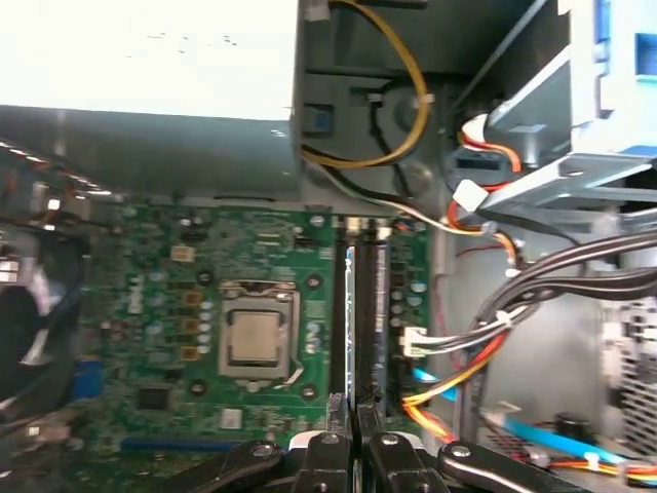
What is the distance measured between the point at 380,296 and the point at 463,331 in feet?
0.263

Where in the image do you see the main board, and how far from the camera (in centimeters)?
(155, 257), 28.2 centimeters

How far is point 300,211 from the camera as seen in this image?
0.295m

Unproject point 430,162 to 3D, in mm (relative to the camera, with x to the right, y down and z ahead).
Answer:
(78, -67, 305)

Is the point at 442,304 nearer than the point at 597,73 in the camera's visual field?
No

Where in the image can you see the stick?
(350, 307)

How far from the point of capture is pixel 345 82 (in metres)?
0.309

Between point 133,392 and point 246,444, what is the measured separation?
0.213m

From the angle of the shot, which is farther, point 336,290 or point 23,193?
point 336,290

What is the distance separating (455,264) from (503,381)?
9.8 centimetres

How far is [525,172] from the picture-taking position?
8.57 inches

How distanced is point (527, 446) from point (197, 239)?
24.6 centimetres

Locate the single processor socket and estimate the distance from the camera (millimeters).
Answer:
(253,339), 274 millimeters

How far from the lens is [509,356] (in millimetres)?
310

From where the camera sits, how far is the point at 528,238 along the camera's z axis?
0.252 m

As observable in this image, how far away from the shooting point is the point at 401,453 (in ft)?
0.311

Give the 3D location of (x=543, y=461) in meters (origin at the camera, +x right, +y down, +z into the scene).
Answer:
(0.122, 0.118, 0.227)

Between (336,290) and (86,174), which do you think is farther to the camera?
(336,290)

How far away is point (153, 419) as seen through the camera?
0.273 m

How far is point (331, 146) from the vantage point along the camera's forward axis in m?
0.305
